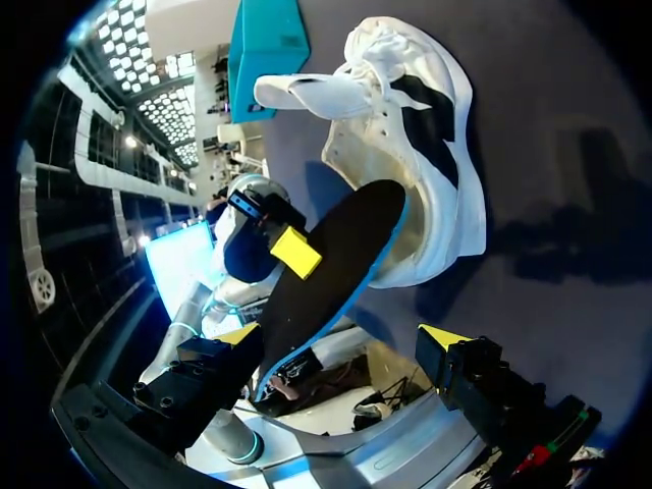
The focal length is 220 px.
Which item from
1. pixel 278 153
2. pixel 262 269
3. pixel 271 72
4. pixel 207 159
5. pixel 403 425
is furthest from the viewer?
pixel 207 159

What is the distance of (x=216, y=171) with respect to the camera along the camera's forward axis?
561.7 centimetres

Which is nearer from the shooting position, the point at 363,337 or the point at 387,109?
the point at 387,109

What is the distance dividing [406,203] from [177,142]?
7.84 meters

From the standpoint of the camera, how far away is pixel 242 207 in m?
0.20

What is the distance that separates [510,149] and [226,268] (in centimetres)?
32.4

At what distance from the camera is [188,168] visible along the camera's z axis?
5.17m

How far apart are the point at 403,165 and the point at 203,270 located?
6.051 feet

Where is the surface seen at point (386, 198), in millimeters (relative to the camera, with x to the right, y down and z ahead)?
(31, -35, 139)

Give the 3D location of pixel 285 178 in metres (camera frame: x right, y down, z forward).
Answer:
(-0.180, -0.236, 0.663)

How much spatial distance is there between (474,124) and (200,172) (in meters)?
7.31

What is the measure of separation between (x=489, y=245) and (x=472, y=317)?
95 mm

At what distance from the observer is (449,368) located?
6.8cm

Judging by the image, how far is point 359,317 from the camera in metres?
0.49

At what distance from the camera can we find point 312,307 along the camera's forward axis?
0.13 m

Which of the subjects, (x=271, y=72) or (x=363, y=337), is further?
(x=363, y=337)

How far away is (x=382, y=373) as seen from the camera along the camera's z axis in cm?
232.7

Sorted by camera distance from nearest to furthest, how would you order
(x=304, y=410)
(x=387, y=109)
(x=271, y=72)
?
(x=387, y=109) < (x=271, y=72) < (x=304, y=410)

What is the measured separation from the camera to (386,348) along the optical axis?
2084 millimetres

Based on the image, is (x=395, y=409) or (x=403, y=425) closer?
(x=403, y=425)

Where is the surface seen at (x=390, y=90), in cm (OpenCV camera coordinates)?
(3.6, -11.6, 12.0)

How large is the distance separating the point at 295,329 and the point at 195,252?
1.78 meters

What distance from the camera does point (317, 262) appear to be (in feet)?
0.50
